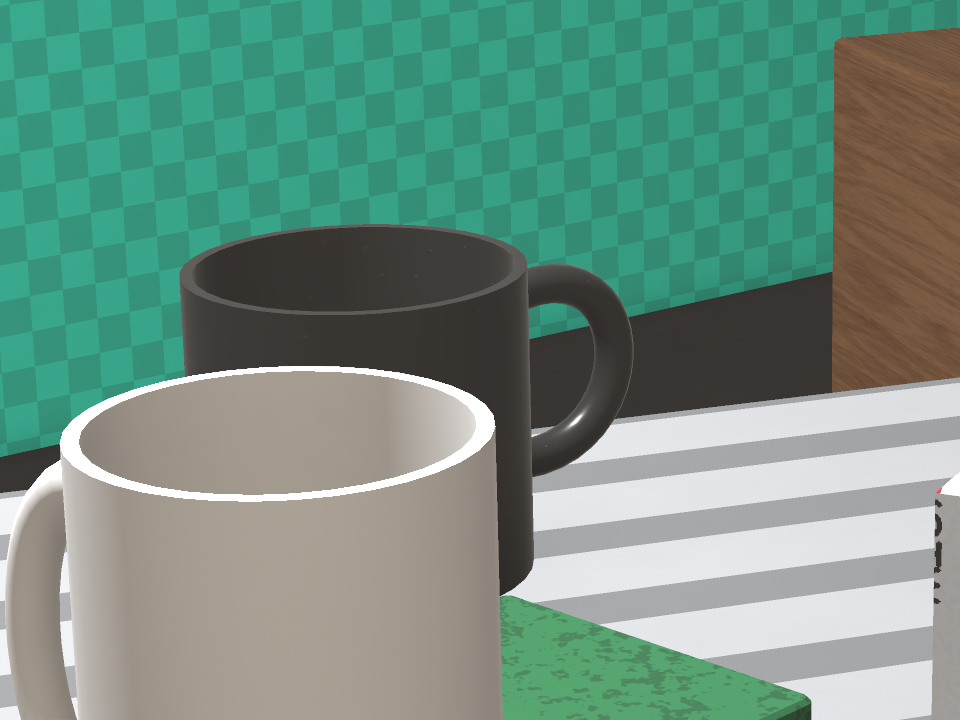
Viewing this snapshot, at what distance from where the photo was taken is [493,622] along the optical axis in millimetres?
507

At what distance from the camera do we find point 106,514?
485 millimetres

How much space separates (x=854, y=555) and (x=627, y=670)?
14.4 cm

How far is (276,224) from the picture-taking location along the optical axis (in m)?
3.932

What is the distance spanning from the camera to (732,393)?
394.8 cm

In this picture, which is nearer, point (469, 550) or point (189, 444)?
point (469, 550)

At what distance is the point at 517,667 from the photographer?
637 mm

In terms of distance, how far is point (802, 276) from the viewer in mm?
4463

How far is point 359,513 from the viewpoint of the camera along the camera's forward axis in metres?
0.477

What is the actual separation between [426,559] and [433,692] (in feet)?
0.074

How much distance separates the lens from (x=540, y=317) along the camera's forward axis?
4.207 meters

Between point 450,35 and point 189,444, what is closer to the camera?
point 189,444

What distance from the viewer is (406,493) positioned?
1.575 feet

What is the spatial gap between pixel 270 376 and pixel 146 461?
26 millimetres

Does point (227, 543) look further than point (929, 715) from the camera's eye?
No

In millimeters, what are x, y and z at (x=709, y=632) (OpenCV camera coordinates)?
(53, 63, 718)

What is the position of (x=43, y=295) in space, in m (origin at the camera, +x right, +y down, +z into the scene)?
(-0.527, -0.078, 3.764)

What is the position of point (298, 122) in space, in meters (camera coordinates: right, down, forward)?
(-0.228, -0.298, 3.917)

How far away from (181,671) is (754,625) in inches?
10.29

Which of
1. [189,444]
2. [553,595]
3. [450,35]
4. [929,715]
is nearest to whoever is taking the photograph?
[189,444]

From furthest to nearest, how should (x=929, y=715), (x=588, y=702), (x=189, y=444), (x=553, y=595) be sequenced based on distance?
(x=553, y=595)
(x=929, y=715)
(x=588, y=702)
(x=189, y=444)

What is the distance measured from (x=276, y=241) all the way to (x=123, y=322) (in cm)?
308.4
